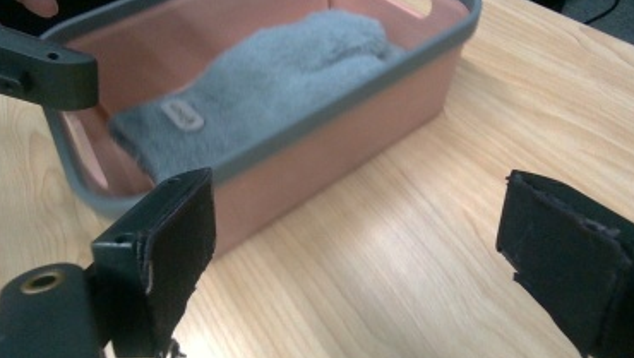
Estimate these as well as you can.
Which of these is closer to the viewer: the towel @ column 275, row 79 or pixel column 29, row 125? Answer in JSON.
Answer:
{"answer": "towel @ column 275, row 79"}
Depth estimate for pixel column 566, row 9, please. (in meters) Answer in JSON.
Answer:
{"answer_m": 1.406}
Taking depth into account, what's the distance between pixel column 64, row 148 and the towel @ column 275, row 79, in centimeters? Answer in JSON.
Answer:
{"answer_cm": 12.6}
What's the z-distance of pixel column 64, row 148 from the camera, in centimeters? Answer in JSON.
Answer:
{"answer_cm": 18.7}
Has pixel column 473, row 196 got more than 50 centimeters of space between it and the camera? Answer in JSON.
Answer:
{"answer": false}
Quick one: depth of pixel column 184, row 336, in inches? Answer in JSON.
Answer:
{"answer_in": 8.5}
